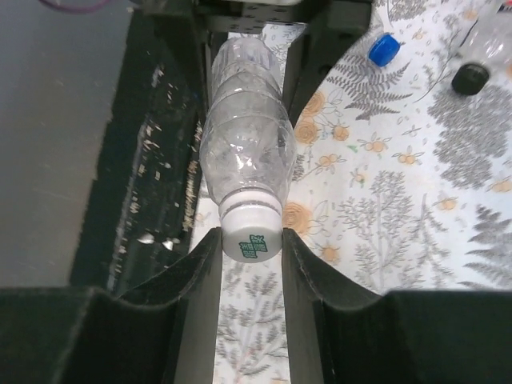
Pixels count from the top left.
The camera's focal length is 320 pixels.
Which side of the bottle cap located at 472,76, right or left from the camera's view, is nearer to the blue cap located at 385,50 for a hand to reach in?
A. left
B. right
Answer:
A
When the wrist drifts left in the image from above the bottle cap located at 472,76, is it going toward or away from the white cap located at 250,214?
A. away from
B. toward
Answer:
B
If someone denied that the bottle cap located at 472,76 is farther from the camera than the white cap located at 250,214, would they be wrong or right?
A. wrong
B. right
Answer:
A
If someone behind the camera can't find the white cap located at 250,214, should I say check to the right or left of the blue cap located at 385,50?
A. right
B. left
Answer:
B
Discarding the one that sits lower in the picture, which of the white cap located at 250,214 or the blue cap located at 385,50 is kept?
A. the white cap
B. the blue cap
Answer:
B
